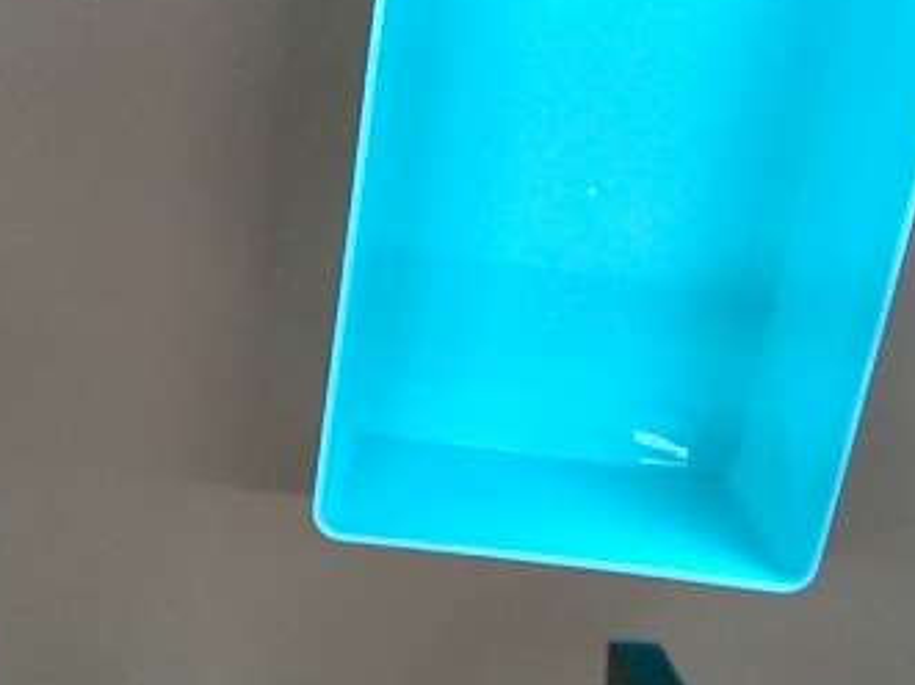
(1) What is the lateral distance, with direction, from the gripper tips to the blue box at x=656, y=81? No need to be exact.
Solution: right 16 centimeters
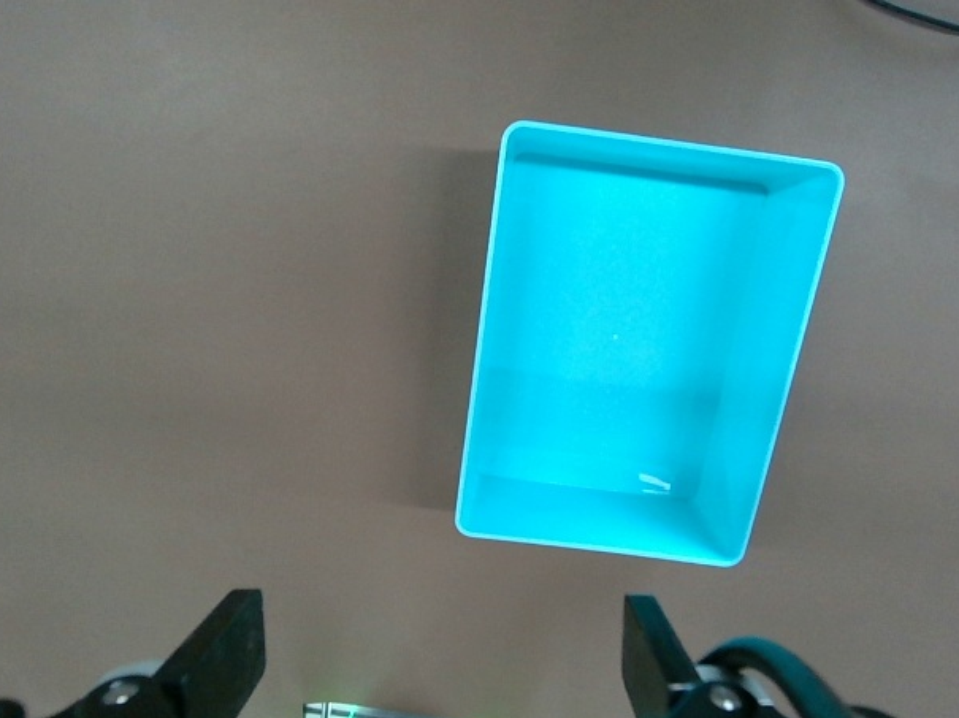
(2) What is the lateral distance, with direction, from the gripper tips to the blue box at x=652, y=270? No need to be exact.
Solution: right 16 centimeters
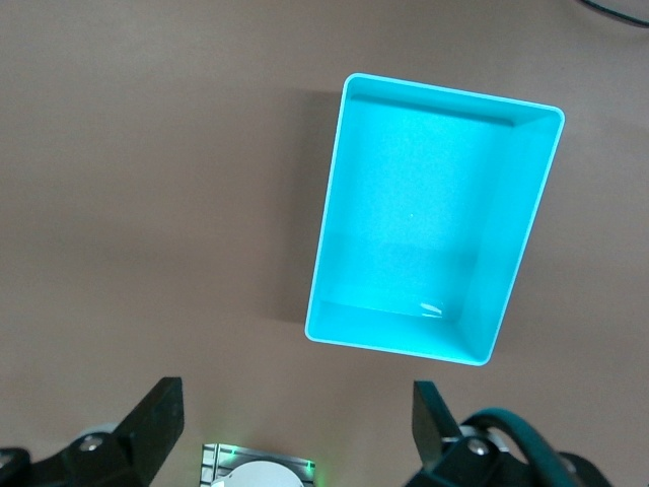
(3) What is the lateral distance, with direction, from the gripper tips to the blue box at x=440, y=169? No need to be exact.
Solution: right 17 centimeters
